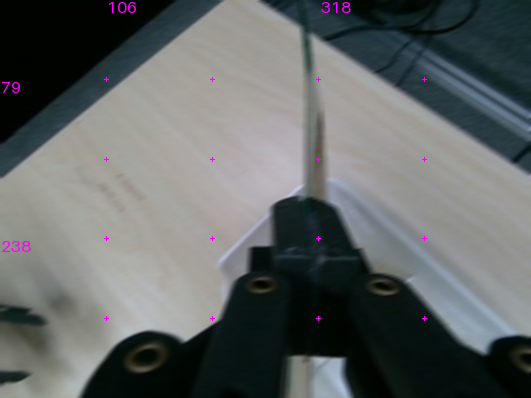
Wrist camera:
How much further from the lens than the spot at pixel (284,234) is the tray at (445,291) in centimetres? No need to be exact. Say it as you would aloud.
twenty centimetres

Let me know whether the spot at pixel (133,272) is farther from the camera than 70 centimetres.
no

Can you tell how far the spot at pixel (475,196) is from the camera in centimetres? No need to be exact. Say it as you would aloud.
thirty-eight centimetres

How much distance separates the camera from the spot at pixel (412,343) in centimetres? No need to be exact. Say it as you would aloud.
six centimetres

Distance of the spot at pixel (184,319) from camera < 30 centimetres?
no

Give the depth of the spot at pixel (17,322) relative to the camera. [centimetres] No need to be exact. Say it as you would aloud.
thirty-four centimetres

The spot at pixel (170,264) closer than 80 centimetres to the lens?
yes

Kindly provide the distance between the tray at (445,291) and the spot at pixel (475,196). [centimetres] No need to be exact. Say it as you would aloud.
fourteen centimetres

